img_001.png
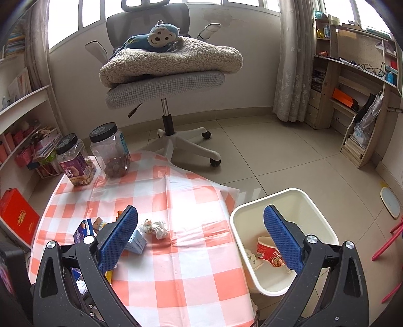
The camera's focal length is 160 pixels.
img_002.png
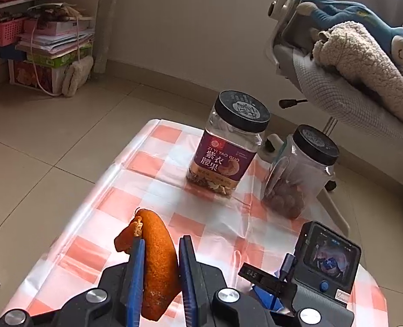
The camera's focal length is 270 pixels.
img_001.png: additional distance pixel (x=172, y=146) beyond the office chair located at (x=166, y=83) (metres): 0.398
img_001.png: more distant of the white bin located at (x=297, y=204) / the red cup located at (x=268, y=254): red cup
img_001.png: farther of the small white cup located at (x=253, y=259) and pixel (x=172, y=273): small white cup located at (x=253, y=259)
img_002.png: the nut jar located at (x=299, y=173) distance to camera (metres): 0.447
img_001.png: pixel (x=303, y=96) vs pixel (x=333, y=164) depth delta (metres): 0.261
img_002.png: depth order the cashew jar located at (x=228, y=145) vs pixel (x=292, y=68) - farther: pixel (x=292, y=68)
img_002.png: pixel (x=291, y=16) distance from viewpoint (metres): 0.705
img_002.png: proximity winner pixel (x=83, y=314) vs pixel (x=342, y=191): pixel (x=83, y=314)
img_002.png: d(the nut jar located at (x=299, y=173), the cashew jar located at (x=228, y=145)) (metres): 0.139
